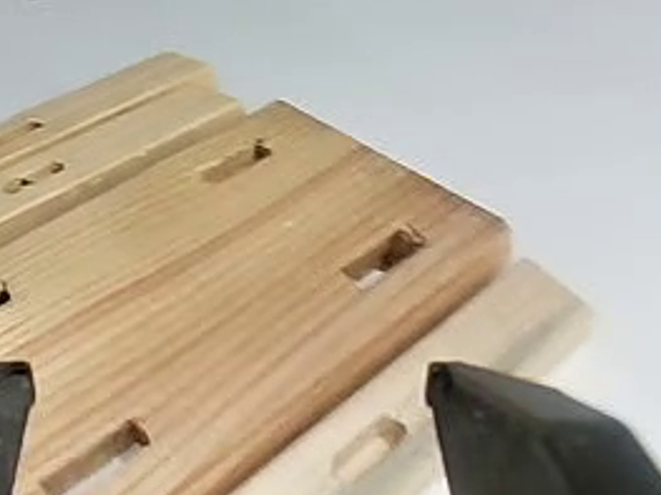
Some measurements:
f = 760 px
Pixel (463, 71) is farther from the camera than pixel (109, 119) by 68 mm.
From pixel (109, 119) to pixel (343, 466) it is 214 mm.
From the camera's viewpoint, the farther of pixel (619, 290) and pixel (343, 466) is pixel (619, 290).
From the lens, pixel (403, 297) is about 279 mm away.
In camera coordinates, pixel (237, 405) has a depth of 240 mm.
